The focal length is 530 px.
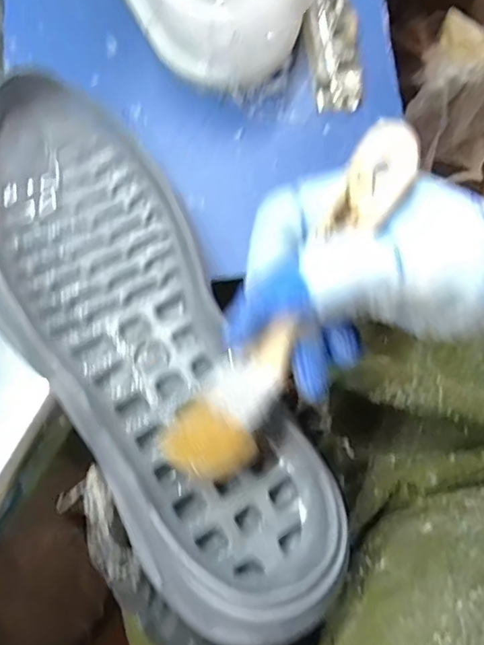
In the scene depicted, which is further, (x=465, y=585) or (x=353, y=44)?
(x=353, y=44)

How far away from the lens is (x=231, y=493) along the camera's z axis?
0.866 feet

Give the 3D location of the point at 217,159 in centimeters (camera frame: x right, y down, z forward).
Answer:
(-1.6, -10.6, 34.1)

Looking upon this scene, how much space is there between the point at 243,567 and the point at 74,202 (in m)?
0.218

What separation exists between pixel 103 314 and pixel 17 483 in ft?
0.377

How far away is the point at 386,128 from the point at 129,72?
236mm

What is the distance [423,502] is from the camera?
345 mm

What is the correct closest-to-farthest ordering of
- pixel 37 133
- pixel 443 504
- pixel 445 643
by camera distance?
pixel 445 643, pixel 37 133, pixel 443 504

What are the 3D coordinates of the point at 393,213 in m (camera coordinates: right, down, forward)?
(0.054, -0.039, 0.189)

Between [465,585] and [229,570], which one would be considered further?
[465,585]

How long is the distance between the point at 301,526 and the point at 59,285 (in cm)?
18.2

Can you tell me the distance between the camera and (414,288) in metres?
0.180

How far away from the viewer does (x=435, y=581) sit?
0.944 feet

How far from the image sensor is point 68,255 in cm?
29.8

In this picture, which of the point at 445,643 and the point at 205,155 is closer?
the point at 445,643

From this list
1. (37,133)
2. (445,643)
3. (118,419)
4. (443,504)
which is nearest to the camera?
(445,643)

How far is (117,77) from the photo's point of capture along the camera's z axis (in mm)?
352

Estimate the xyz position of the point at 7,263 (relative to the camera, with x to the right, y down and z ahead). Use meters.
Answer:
(-0.128, -0.032, 0.286)

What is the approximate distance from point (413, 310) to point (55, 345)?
7.27 inches

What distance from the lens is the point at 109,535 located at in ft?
0.836

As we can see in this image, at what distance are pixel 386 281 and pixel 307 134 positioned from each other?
195 millimetres

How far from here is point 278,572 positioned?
254 millimetres

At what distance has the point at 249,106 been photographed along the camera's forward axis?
342 mm
